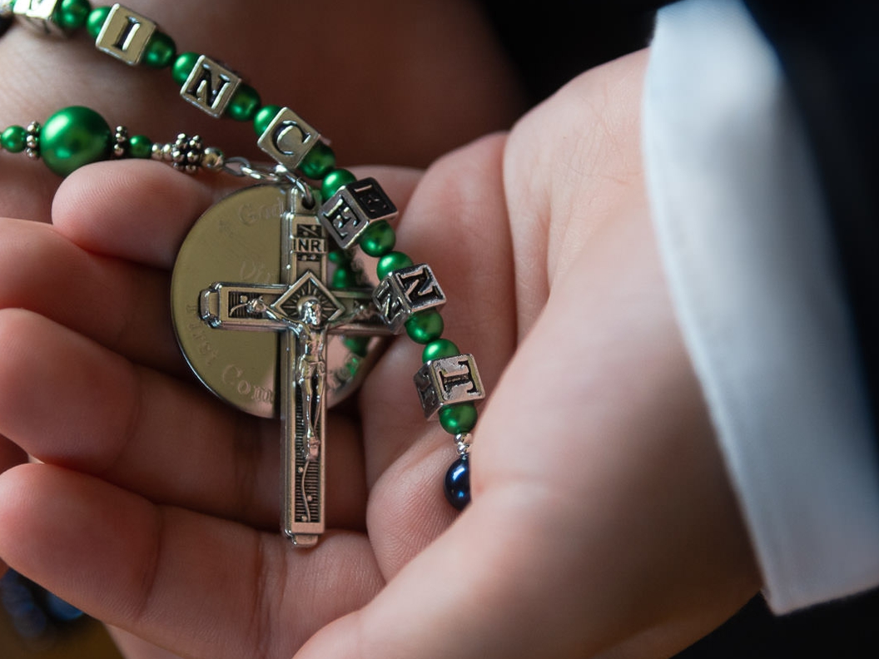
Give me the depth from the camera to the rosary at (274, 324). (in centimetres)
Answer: 19.5 cm.
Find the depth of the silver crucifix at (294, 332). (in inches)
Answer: 7.7 in.
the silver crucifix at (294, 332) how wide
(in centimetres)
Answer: 2.7 cm.
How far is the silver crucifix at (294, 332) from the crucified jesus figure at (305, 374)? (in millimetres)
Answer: 7 mm.
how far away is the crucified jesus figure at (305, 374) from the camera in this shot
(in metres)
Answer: 0.192 m.
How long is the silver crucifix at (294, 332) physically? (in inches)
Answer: 1.9 in.
